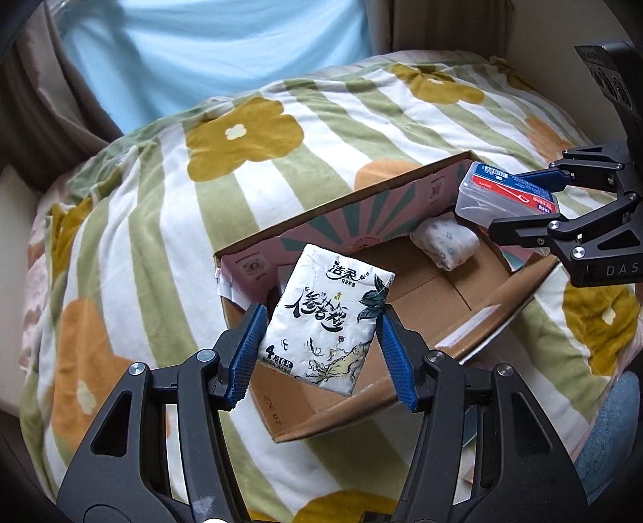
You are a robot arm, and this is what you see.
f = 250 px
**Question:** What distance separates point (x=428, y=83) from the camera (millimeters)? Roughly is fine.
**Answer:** 529 millimetres.

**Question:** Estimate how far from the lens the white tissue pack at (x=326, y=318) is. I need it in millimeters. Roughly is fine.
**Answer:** 104 millimetres.

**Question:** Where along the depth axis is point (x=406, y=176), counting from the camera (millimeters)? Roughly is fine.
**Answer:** 238 millimetres.

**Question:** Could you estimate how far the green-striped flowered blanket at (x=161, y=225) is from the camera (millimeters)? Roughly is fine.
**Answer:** 315 millimetres.

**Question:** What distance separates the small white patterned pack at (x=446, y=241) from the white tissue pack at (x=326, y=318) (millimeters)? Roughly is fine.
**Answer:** 207 millimetres.

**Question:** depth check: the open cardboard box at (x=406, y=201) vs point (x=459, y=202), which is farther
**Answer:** The open cardboard box at (x=406, y=201).

